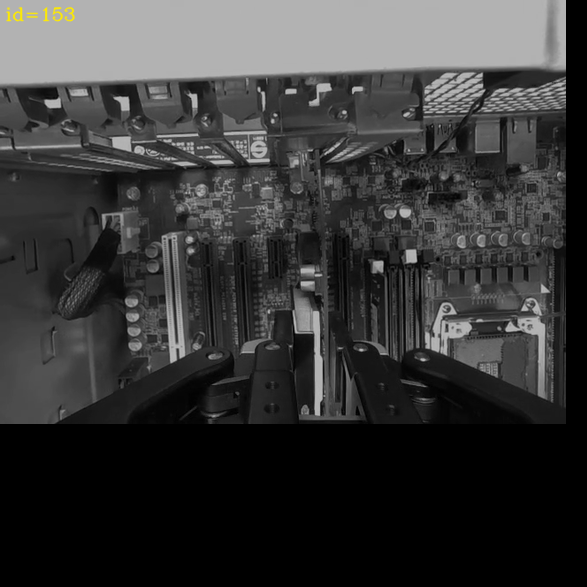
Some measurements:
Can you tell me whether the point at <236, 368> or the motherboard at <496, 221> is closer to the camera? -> the point at <236, 368>
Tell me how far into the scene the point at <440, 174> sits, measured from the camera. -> 20.9 centimetres
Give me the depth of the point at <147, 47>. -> 6.1 centimetres
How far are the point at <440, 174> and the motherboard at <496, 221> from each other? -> 5.1 centimetres
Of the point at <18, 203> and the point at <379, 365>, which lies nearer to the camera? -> the point at <379, 365>
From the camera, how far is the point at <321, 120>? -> 10.6 centimetres
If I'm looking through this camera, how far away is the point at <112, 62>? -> 6.1 centimetres
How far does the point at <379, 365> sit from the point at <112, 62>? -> 9.4 centimetres
